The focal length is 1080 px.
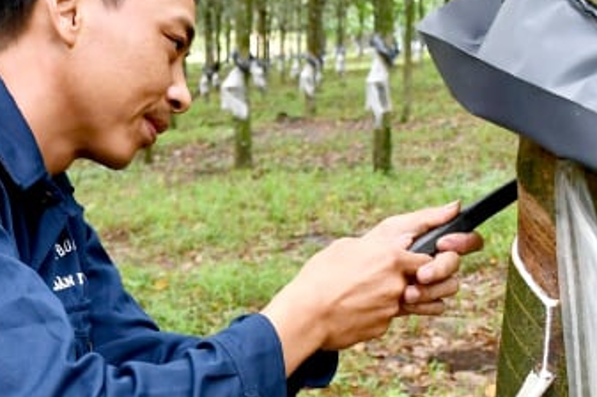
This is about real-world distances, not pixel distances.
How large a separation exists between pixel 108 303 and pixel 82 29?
584mm

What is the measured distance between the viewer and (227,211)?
9.93 meters

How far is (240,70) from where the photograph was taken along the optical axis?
43.6 feet

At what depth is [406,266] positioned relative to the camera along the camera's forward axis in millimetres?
1612

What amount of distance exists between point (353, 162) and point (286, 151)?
2.11 metres

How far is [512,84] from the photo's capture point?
155 cm

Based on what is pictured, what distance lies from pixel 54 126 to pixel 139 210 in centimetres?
925

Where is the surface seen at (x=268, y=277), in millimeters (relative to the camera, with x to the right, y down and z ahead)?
(-192, 500, 6912)

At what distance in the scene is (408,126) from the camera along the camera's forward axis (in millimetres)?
15998

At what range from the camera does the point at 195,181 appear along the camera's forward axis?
12888 millimetres

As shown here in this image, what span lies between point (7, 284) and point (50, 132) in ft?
1.49

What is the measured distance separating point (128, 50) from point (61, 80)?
0.39ft

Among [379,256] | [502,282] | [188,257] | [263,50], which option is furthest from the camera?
[263,50]

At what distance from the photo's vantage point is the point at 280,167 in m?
13.3

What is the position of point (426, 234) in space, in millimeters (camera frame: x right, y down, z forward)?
(195, 58, 1727)

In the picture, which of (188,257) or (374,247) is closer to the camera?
(374,247)

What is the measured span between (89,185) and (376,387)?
987cm

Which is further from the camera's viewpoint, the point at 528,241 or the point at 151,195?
the point at 151,195

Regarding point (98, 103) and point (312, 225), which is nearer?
point (98, 103)

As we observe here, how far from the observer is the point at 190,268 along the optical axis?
7986 millimetres

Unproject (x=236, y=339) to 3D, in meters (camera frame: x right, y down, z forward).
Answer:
(-0.08, 0.18, 1.41)

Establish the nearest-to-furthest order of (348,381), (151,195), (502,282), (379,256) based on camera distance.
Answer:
(379,256), (348,381), (502,282), (151,195)

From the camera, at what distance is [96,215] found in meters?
11.1
